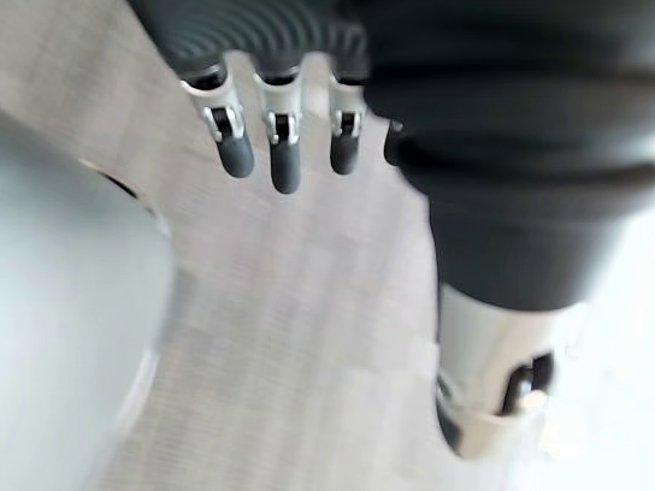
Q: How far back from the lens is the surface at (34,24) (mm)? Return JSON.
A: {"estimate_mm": 492}
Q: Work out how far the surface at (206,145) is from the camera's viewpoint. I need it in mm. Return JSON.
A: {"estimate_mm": 604}
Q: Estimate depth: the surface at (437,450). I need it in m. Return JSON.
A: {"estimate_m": 0.872}
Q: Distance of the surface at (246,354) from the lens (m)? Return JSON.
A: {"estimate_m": 0.631}
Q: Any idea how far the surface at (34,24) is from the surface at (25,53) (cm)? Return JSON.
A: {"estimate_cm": 4.3}
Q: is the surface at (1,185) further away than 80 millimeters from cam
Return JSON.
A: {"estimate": true}
